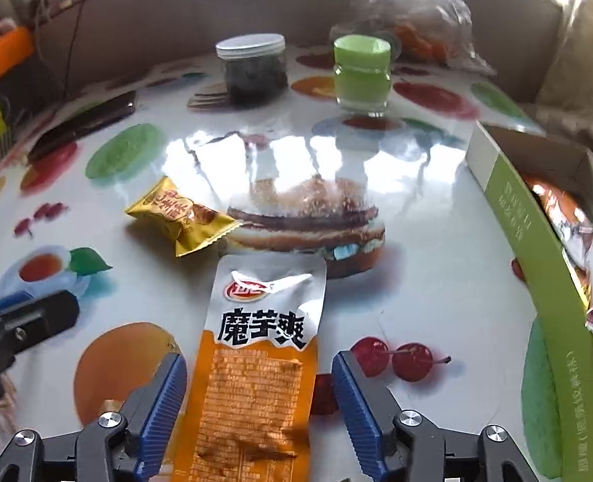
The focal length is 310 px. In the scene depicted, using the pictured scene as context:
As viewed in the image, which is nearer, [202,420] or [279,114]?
[202,420]

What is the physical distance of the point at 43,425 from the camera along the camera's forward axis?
0.319 feet

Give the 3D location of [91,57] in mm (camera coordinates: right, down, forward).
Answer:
(-379, -379, 428)

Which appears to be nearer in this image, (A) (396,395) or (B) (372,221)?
(A) (396,395)

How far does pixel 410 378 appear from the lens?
0.117m

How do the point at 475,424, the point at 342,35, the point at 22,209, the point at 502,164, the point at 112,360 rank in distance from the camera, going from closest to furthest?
the point at 475,424
the point at 112,360
the point at 502,164
the point at 22,209
the point at 342,35

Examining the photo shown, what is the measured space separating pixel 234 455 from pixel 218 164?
0.617ft

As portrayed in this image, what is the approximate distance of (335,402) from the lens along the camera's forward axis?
0.113m

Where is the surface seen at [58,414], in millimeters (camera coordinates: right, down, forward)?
(-118, 85, 103)

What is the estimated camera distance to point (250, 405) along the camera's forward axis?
105 mm

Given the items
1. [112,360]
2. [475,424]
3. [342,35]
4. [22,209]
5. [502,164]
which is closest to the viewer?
[475,424]

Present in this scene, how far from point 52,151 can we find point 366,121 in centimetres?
36.0

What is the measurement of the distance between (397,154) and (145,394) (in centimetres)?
21.8

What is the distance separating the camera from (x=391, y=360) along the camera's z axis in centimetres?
12.3

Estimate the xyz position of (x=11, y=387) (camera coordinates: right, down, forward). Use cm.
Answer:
(-16.8, 8.2, 10.8)

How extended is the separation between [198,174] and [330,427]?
0.599 feet

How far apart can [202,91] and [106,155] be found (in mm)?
142

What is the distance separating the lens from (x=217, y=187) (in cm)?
20.1

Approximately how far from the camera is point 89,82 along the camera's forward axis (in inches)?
18.04

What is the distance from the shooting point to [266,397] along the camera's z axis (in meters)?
0.107

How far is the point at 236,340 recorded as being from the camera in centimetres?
12.3

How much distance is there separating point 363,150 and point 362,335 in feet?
0.474

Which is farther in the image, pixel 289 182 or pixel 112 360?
pixel 289 182
